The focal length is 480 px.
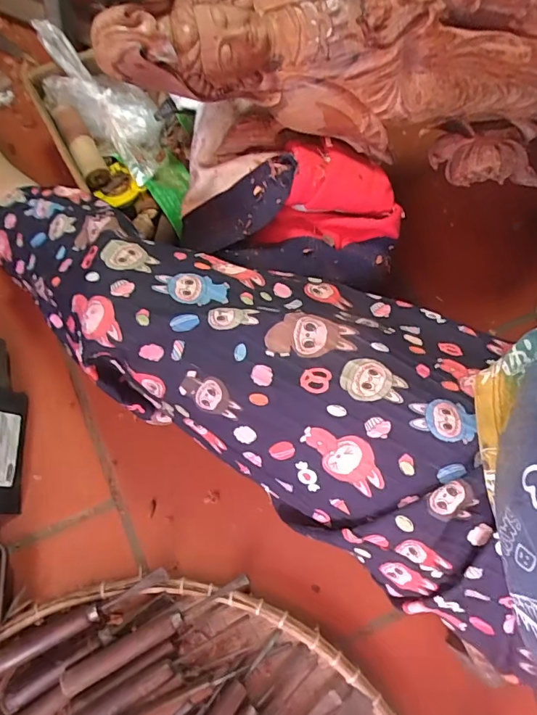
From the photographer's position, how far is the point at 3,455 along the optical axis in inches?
19.35

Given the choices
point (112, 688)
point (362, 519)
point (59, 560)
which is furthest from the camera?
point (59, 560)

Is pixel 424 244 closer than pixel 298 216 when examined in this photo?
No

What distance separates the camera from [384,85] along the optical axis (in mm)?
385

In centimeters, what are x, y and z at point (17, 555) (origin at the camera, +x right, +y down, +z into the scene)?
(-25.3, 20.0, 48.8)

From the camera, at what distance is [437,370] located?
36.7 centimetres

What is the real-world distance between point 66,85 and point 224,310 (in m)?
0.36

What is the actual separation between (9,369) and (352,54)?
46.3 cm

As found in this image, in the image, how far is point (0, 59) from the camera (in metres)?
0.65

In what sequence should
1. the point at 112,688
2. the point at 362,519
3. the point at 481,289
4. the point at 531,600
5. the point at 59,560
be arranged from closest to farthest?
1. the point at 531,600
2. the point at 362,519
3. the point at 112,688
4. the point at 59,560
5. the point at 481,289

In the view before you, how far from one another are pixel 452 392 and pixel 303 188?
0.705ft

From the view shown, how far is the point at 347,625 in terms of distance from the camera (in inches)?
18.99

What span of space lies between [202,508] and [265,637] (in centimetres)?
13.8

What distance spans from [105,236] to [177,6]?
169mm

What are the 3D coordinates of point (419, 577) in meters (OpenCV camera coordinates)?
(0.106, 0.155, 0.341)

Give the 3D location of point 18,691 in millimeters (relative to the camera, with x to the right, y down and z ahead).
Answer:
(-223, 299, 432)

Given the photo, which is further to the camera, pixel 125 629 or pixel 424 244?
pixel 424 244

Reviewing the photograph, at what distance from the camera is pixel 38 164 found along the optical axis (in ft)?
1.98

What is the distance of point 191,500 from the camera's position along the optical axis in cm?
51.3

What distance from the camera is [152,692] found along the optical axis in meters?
0.44

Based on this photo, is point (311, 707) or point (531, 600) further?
point (311, 707)

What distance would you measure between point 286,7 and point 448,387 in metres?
0.31

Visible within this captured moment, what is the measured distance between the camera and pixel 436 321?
1.372 ft
